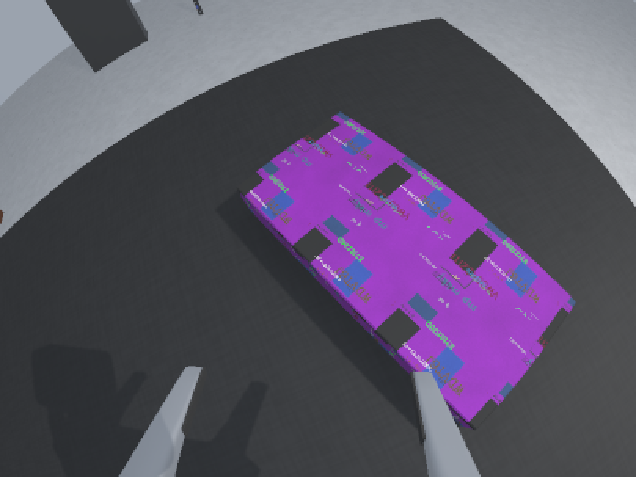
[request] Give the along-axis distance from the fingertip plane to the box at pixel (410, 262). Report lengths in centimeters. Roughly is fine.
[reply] 9 centimeters from the fingertips.
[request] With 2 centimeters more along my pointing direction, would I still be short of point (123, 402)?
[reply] yes
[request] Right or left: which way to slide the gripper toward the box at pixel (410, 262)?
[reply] Right, no doubt.
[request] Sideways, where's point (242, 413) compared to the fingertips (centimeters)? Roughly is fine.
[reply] For point (242, 413): 5 centimeters to the left.
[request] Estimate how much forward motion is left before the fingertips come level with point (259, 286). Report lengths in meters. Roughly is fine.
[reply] Close to 0.11 meters.
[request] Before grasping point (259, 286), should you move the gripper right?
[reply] no
